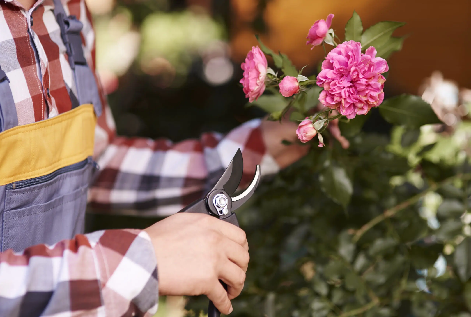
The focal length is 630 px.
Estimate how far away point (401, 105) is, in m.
0.820
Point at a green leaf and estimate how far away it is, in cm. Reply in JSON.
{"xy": [408, 111], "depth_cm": 81.8}
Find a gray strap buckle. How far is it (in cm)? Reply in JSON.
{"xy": [72, 38], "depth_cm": 96.6}
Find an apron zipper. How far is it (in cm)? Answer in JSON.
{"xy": [48, 176], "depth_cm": 85.0}
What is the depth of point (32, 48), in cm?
84.2
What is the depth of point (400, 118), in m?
0.823
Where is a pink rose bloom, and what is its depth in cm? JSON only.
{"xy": [352, 79], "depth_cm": 68.7}
